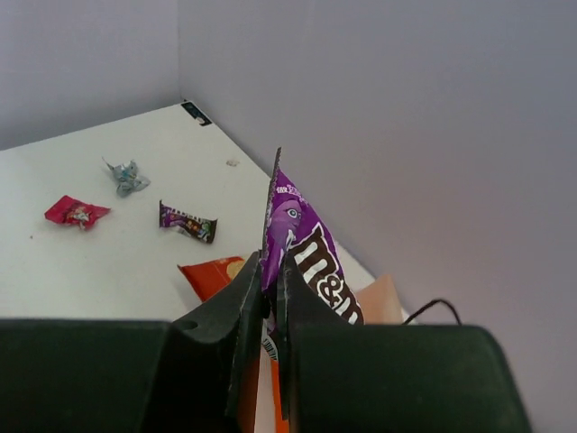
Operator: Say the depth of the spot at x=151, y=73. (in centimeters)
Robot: 91.1
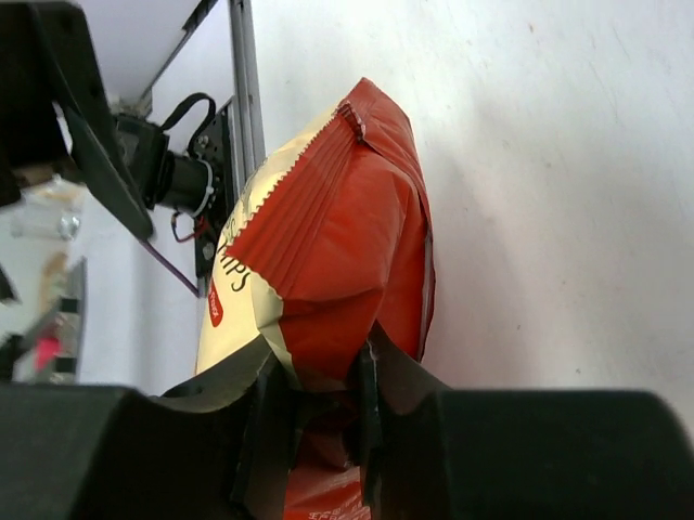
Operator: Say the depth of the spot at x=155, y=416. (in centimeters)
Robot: 3.7
